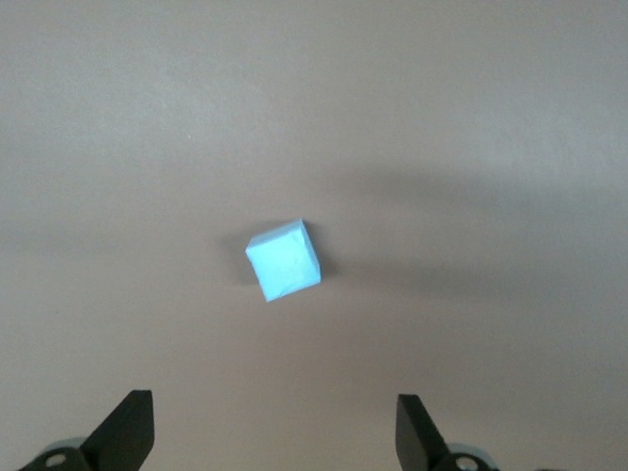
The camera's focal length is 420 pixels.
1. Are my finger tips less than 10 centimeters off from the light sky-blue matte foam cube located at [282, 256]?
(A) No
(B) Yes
(A) No
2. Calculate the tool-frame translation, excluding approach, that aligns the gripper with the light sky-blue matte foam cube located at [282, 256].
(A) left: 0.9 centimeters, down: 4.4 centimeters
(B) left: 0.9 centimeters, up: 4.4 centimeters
(B) left: 0.9 centimeters, up: 4.4 centimeters
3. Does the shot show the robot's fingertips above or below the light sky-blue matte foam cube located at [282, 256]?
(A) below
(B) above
(A) below
